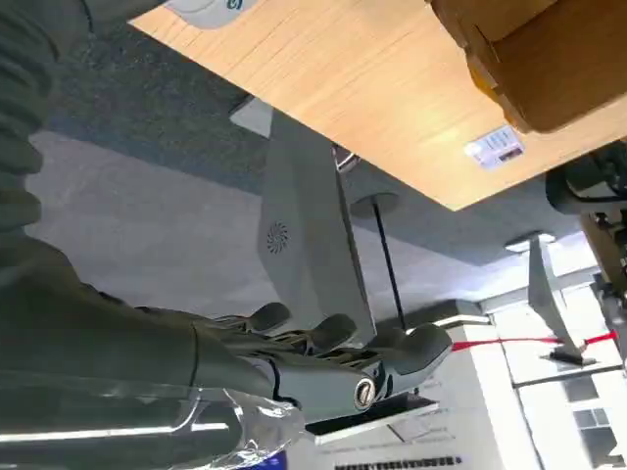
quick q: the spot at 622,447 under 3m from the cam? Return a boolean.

false

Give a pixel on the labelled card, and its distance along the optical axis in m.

497,147, 0.48m

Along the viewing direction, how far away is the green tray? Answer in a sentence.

I don't see a green tray.

